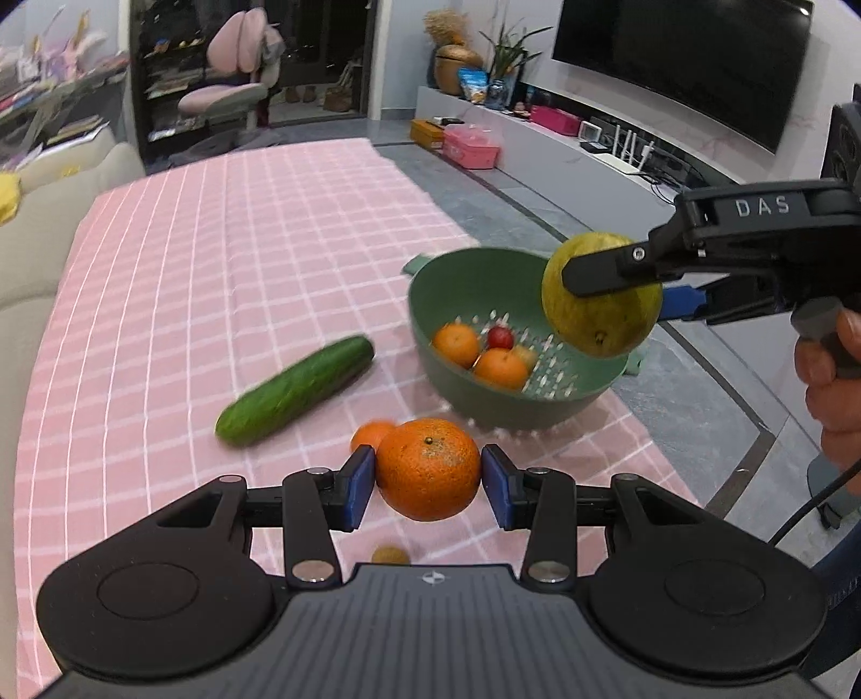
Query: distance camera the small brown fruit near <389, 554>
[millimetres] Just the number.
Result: 246
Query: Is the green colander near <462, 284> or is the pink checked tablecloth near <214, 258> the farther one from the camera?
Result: pink checked tablecloth
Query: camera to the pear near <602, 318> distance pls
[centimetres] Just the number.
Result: 16.7
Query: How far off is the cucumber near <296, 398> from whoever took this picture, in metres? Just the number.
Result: 0.308
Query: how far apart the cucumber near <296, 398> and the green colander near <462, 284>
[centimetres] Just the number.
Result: 20.0
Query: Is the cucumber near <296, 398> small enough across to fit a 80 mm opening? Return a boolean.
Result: true
